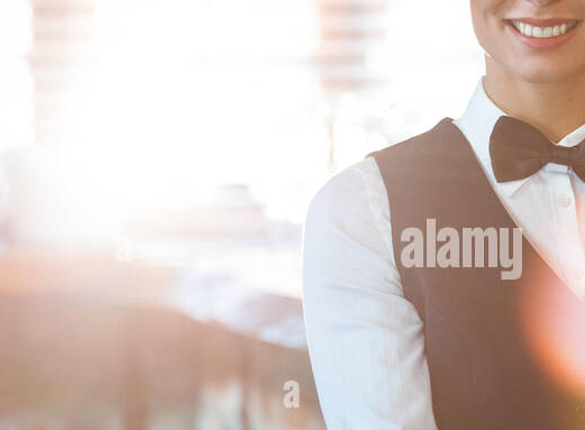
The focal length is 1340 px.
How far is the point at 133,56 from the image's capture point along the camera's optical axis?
4634 mm

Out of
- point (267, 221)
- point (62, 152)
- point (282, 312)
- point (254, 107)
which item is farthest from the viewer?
point (254, 107)

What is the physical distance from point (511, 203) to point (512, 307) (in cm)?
8

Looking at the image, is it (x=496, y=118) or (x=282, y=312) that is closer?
(x=496, y=118)

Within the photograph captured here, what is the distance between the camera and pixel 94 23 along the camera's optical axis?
15.2 feet

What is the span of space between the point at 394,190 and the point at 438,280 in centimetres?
8

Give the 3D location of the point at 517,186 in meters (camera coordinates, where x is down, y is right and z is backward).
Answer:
(-0.02, 0.17, -1.02)

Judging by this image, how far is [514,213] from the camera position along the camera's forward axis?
102cm

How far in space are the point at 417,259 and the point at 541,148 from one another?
0.13 m

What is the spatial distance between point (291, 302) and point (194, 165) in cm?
298

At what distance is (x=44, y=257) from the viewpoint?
1866 millimetres

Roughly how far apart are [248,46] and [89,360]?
9.06 ft

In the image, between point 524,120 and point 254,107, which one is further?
point 254,107

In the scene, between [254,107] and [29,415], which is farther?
[254,107]

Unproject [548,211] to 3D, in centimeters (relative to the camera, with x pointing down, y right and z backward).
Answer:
(0, 20, -102)

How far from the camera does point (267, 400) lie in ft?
5.57

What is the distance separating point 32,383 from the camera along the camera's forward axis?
193 cm

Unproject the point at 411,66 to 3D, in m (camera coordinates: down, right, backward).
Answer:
(-0.49, 0.39, -4.48)

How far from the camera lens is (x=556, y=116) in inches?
40.4

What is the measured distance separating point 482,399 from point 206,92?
371 centimetres

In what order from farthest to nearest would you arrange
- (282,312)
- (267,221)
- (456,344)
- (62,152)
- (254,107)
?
(254,107), (267,221), (62,152), (282,312), (456,344)

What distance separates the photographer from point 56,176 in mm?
2374

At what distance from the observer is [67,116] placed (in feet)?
15.2
